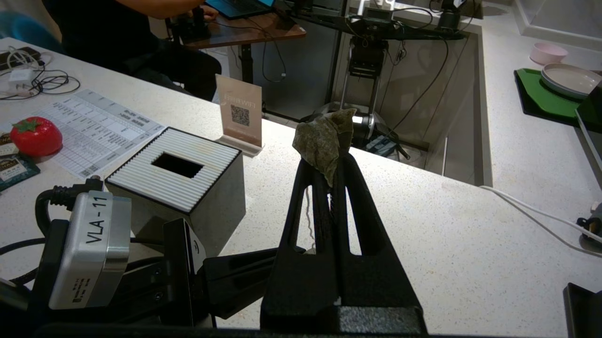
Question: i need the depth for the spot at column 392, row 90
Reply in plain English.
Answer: 162.4 cm or so.

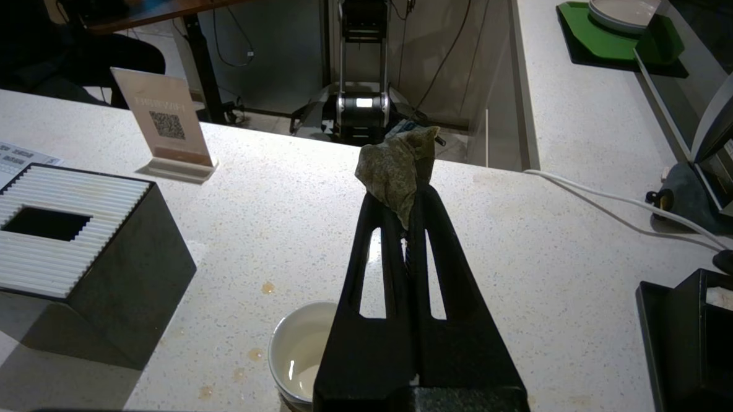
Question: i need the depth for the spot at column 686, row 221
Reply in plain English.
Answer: 50.5 cm or so.

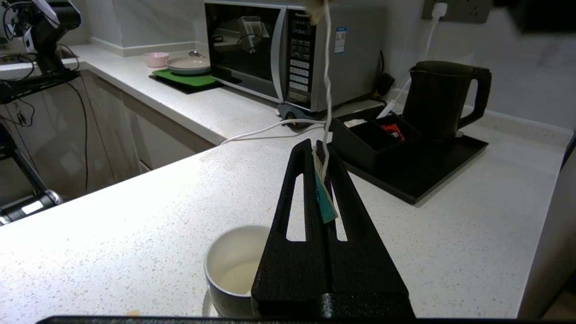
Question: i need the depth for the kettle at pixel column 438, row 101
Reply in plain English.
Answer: 61.6 cm or so.

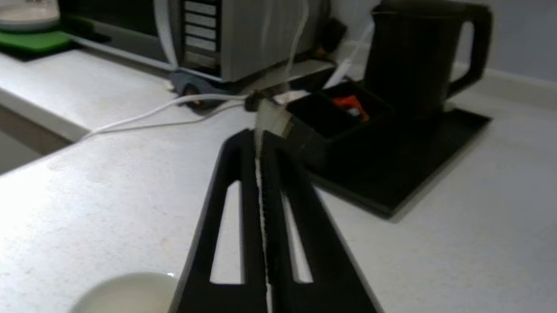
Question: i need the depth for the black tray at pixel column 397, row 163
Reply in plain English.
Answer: 61.3 cm or so.

